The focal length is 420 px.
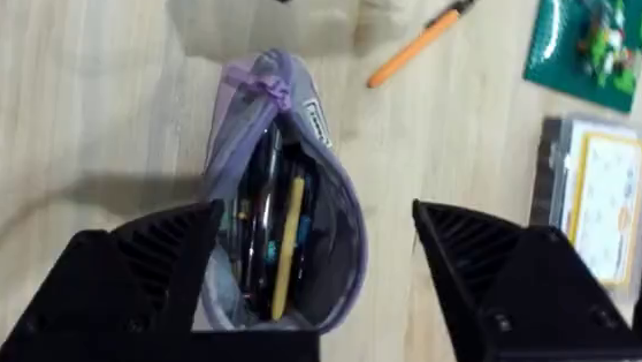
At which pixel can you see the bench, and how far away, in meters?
[56,88], 0.303 meters

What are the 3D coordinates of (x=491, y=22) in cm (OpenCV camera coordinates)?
(17.2, -16.0, 42.4)

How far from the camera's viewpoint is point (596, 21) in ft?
1.452

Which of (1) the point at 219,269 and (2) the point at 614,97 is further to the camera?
(2) the point at 614,97

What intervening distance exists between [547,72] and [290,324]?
1.212ft

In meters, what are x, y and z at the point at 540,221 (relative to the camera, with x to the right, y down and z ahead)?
(0.229, 0.043, 0.444)

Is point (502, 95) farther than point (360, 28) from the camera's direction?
Yes

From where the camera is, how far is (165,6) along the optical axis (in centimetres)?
32.3

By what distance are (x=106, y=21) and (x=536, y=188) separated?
1.432 ft

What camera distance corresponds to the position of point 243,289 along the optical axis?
333mm

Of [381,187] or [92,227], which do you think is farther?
[381,187]

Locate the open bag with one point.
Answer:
[275, 221]

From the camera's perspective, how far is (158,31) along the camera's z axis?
323 mm

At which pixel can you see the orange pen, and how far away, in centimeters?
[421,42], 39.3 centimeters

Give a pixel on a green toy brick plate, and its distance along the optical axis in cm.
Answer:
(586,30), 46.1 cm

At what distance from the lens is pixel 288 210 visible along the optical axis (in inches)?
13.15

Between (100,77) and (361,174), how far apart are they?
0.751ft

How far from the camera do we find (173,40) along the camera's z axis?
32.7cm

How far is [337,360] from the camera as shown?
1.294 feet

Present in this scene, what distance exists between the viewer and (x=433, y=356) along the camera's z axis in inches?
16.90

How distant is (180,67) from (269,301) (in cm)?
19.9
